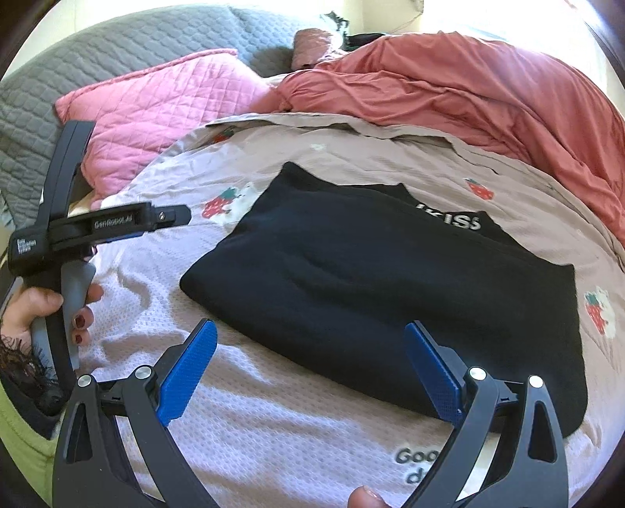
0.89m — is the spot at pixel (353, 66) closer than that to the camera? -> yes
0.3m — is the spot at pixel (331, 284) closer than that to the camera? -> yes
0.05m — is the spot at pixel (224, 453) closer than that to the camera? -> no
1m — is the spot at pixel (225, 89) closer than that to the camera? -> yes
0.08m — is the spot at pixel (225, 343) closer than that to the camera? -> no
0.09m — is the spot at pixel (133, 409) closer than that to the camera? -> yes
